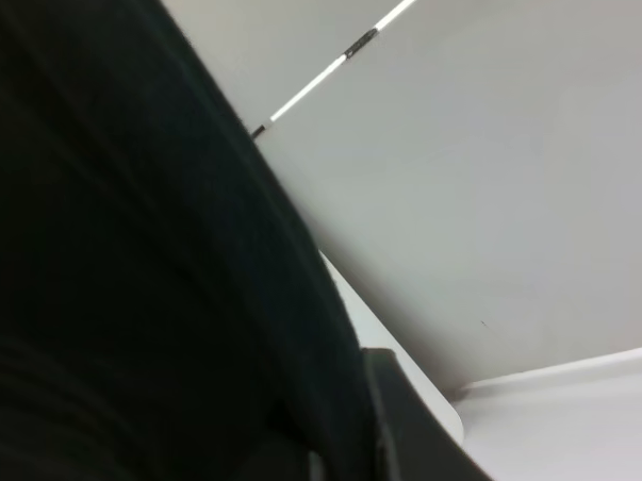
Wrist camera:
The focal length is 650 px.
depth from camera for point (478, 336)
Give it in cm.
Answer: 74 cm.
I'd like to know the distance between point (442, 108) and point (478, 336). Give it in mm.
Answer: 281 mm.
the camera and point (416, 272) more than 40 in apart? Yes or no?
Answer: No.
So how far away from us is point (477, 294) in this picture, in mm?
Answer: 702 mm.
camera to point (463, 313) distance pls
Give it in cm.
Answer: 73 cm.
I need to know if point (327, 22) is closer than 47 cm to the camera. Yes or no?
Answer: No.
